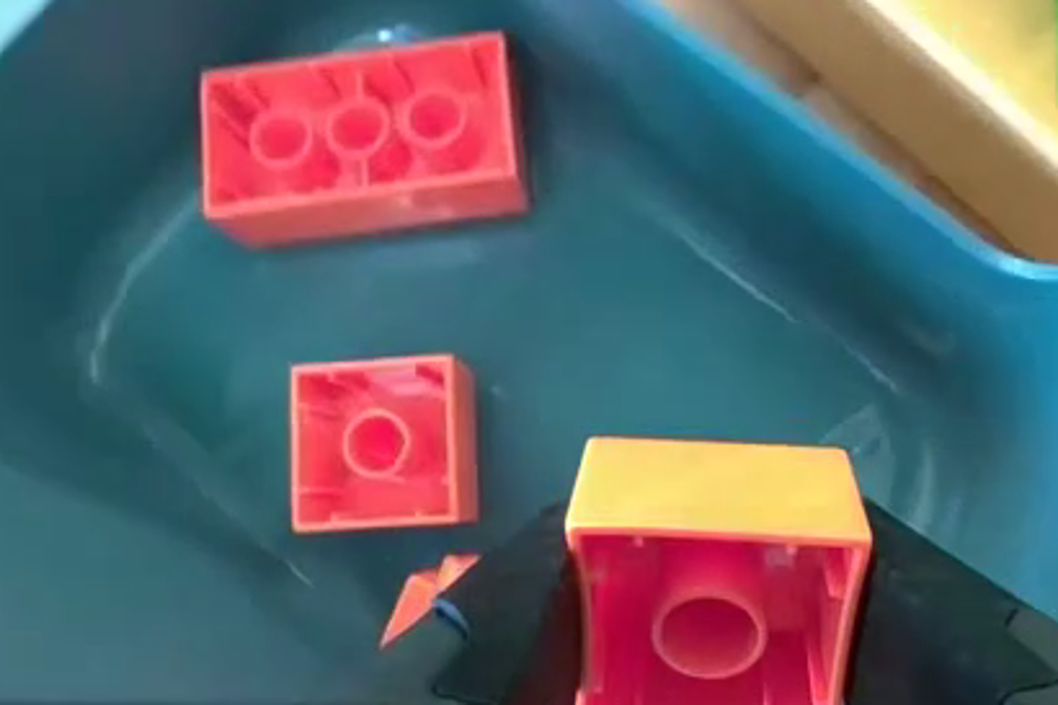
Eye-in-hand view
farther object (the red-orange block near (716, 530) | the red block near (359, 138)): The red block.
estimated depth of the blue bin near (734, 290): 7.2 inches.
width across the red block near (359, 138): 1.5 inches.
